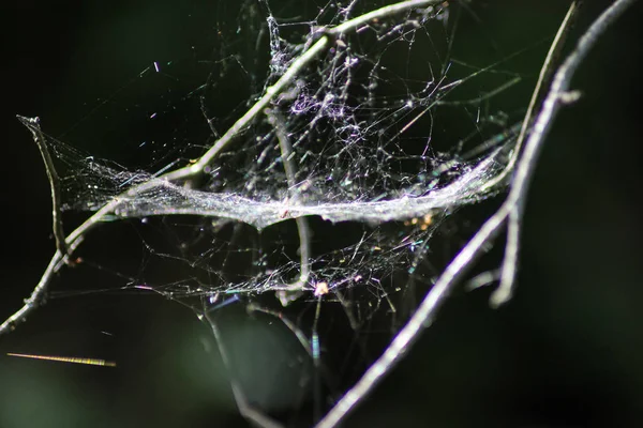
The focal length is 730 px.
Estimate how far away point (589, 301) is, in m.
0.386
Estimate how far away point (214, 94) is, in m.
0.310
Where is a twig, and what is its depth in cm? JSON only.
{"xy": [294, 198], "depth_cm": 27.7}
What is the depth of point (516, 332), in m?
0.385
